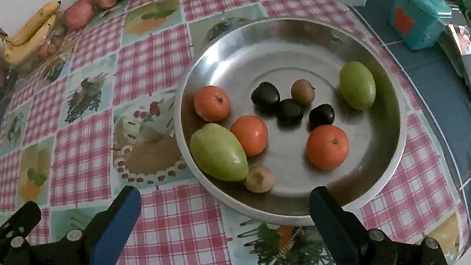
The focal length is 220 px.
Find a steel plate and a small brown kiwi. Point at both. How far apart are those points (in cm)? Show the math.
Steel plate: pixel (280, 51), depth: about 25.9 cm
Small brown kiwi: pixel (259, 180), depth: about 18.0 cm
Offset in the image plane: about 14.2 cm
Depth offset = 25.9 - 18.0 = 7.9 cm
Total distance = sqrt(offset in the image plane^2 + depth offset^2) = sqrt(14.2^2 + 7.9^2) = 16.2 cm
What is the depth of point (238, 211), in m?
0.16
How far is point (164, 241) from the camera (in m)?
0.19
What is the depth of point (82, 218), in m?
0.21
